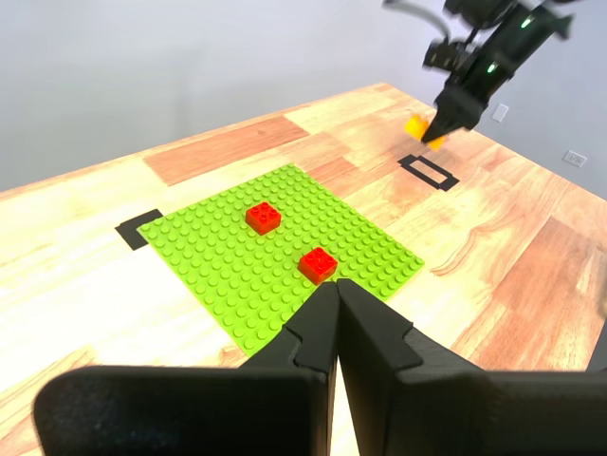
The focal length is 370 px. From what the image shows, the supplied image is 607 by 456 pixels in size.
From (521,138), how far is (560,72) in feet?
1.417

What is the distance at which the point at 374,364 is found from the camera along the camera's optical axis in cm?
6.8

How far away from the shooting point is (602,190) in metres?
2.265

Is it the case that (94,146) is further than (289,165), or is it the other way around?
(94,146)

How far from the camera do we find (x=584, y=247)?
0.566m

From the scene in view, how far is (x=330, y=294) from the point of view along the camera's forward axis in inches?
3.60

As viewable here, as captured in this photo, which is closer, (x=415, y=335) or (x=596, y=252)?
(x=415, y=335)

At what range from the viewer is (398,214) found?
1.783ft

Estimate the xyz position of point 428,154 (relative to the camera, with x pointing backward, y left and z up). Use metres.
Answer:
(-0.694, -0.238, 0.135)

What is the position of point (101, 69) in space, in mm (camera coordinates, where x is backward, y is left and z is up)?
(-937, 506, 398)

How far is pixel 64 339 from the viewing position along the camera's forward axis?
0.326 meters

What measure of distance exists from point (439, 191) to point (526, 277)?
0.614ft

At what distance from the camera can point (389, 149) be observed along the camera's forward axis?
0.683 m

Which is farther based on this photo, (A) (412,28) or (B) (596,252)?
(A) (412,28)

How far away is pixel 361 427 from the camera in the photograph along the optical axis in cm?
7.8

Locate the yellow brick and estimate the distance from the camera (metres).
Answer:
(422, 128), 0.592 metres

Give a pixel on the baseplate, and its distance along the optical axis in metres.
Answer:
(229, 275), 0.405 metres

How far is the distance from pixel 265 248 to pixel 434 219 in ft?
0.867

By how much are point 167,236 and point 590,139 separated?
8.597 ft
